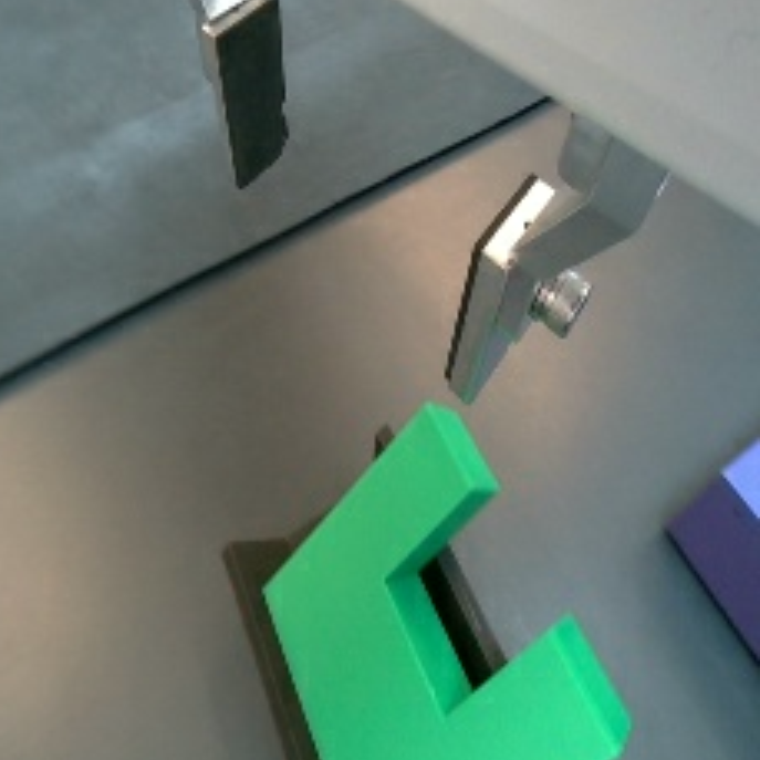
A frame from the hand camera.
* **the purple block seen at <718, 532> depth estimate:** 9.2 inches
